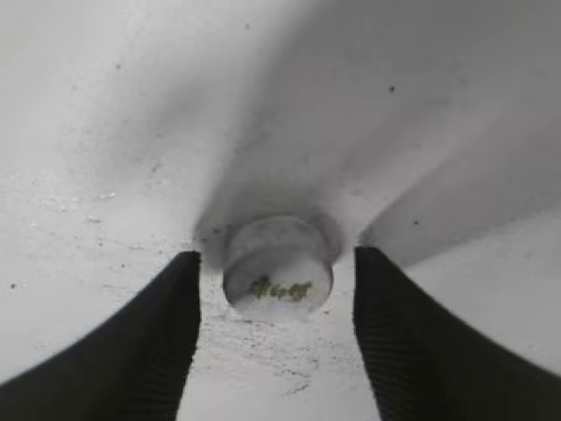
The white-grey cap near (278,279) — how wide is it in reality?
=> roughly 0.028 meters
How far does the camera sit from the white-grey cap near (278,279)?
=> roughly 0.103 meters
